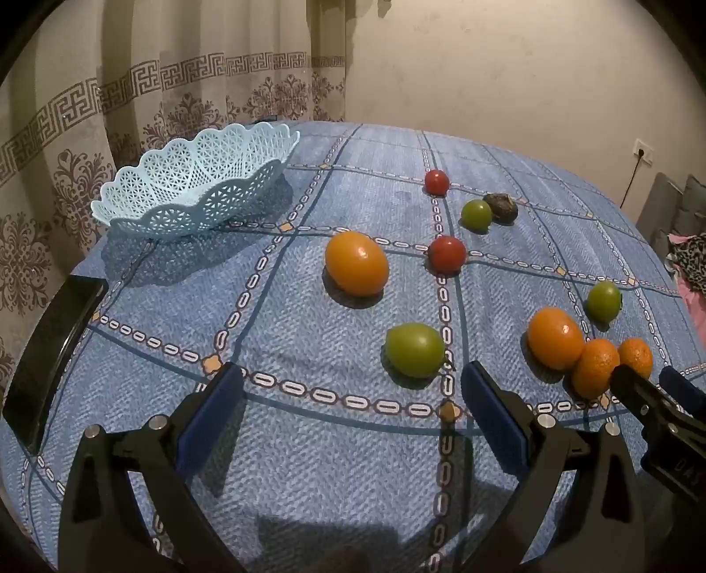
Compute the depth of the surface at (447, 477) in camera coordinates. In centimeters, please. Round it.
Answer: Depth: 10 cm.
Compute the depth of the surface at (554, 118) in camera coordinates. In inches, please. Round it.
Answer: 29 in or so.
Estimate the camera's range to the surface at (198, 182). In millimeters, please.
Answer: That's 269 mm.
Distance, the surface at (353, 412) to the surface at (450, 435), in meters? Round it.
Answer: The distance is about 0.05 m.
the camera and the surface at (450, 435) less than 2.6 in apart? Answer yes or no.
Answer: No
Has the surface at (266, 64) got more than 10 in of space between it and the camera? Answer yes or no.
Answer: Yes
